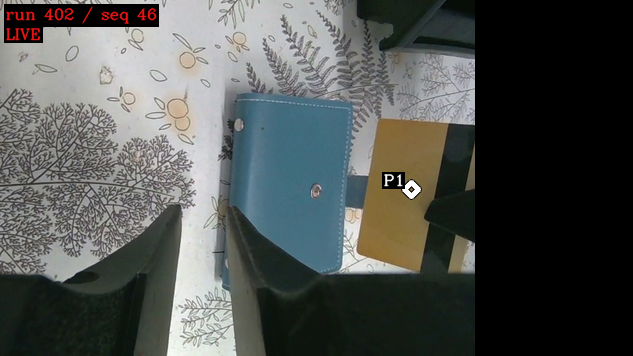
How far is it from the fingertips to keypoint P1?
It's 12.2 centimeters.

